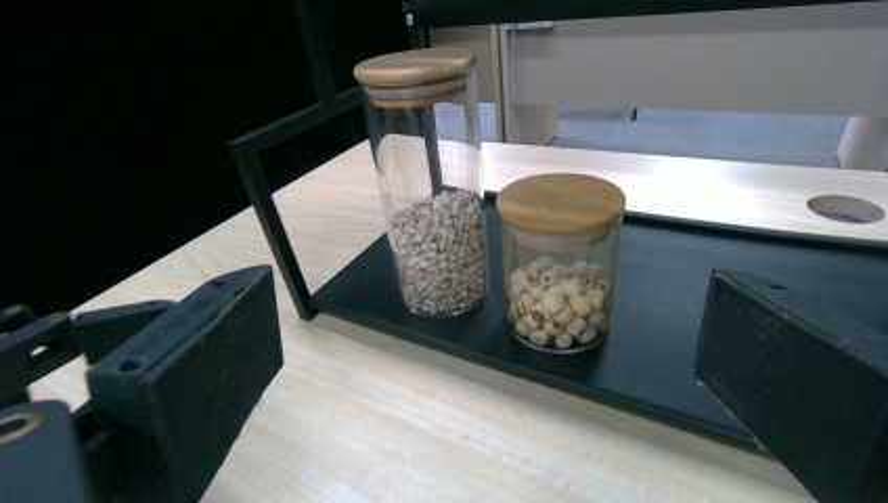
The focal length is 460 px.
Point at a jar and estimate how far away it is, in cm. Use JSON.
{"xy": [560, 208], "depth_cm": 23.3}
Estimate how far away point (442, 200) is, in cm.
26.4
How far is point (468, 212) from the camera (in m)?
0.275
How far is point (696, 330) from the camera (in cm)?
28.2
